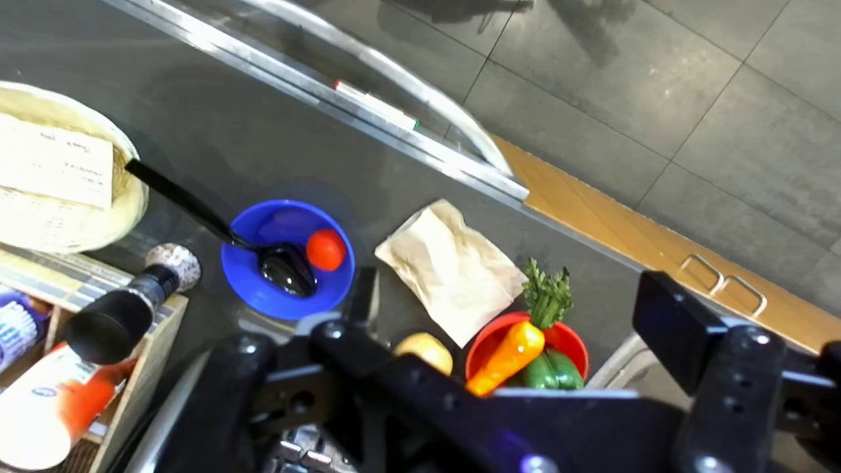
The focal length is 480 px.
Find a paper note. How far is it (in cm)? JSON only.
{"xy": [56, 161], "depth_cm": 49.9}
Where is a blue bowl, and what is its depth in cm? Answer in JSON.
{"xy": [281, 221], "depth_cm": 52.4}
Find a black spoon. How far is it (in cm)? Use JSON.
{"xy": [281, 258], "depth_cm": 52.5}
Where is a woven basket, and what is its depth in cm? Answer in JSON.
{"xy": [54, 225], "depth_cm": 50.9}
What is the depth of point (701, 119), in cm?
137.3
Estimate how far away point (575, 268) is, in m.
0.555
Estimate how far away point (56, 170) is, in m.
0.502
